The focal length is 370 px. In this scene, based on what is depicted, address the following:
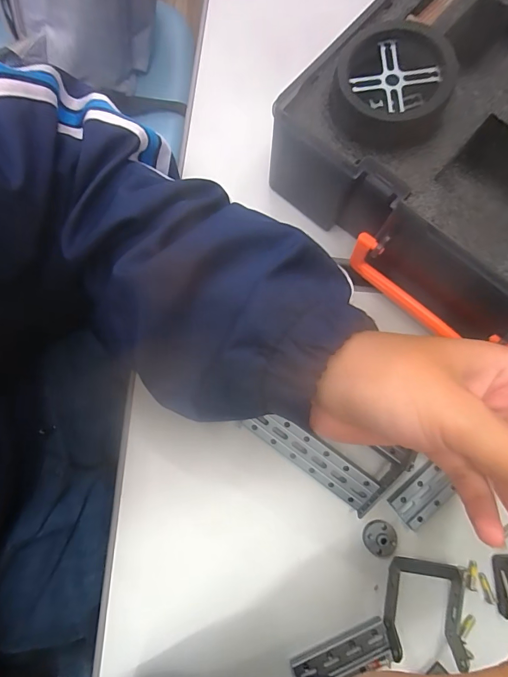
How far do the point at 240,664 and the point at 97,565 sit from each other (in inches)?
8.21

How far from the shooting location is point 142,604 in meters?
0.233

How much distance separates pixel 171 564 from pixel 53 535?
19.1 cm

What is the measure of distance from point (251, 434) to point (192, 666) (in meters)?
0.148

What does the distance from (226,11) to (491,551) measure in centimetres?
56.0

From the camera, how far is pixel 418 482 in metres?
0.253

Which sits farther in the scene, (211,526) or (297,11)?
(297,11)

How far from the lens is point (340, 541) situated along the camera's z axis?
24.6 centimetres

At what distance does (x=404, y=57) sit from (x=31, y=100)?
0.210 m

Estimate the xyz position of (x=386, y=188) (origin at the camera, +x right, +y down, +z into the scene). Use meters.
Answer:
(0.074, -0.084, 0.220)

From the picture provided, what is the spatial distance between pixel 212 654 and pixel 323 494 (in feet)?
0.399

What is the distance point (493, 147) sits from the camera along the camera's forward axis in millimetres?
247

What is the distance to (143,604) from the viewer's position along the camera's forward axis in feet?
0.765

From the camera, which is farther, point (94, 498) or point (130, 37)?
point (130, 37)

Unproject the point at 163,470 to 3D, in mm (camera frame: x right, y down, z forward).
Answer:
(-64, 94, 250)

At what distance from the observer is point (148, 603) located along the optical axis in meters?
0.234

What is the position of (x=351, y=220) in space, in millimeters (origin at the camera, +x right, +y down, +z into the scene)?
(71, -85, 283)

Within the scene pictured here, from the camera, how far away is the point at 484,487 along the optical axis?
0.582ft

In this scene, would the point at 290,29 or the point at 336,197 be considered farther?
the point at 290,29

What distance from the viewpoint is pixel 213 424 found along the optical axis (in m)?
0.252

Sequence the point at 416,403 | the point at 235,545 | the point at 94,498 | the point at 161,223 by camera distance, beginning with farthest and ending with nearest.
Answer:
the point at 94,498 > the point at 235,545 > the point at 161,223 > the point at 416,403

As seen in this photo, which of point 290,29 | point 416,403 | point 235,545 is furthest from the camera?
point 290,29

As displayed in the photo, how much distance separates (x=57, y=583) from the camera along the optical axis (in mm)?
343
